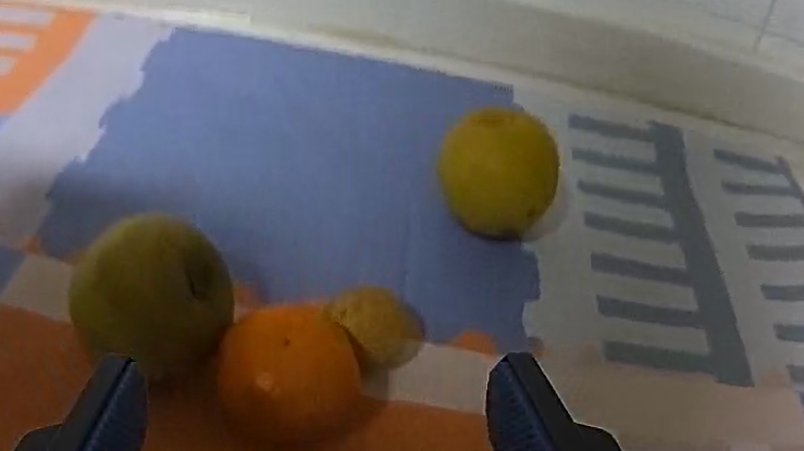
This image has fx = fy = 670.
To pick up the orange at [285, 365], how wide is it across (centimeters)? 3.8
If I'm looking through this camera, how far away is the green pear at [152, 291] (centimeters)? 17.1
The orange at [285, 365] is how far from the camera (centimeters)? 16.9
